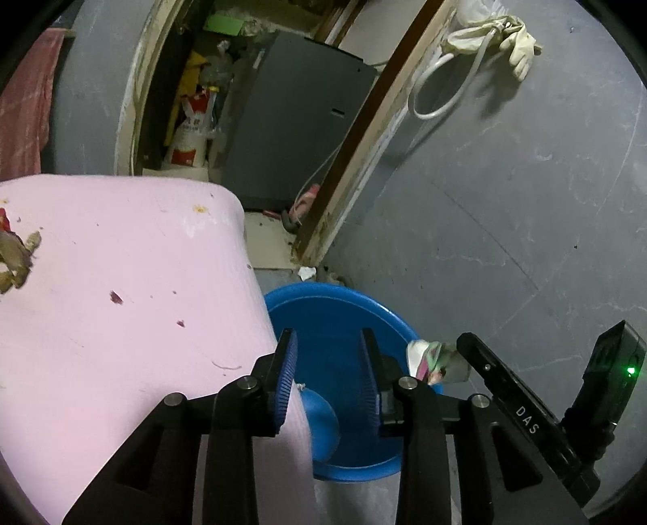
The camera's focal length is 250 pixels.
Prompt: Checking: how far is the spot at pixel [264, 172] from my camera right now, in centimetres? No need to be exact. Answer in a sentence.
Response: The range from the camera to the spot at pixel [264, 172] is 102 cm.

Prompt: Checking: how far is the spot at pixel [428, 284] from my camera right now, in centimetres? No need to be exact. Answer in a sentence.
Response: The range from the camera to the spot at pixel [428, 284] is 69 cm.

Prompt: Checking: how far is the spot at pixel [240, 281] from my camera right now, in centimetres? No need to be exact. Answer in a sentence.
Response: The range from the camera to the spot at pixel [240, 281] is 18 cm.

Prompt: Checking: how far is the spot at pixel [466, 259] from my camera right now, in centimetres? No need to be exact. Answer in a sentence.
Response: The range from the camera to the spot at pixel [466, 259] is 59 cm.

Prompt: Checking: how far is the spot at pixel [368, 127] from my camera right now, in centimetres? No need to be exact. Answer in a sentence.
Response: The range from the camera to the spot at pixel [368, 127] is 70 cm.

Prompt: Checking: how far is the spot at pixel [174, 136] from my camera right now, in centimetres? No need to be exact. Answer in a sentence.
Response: The range from the camera to the spot at pixel [174, 136] is 110 cm.

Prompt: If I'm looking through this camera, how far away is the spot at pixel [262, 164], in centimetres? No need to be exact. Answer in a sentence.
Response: The scene depth at the spot at pixel [262, 164] is 99 cm.

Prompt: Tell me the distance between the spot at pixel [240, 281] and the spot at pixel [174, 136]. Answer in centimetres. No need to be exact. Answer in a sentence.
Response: The straight-line distance between the spot at pixel [240, 281] and the spot at pixel [174, 136] is 148 cm.

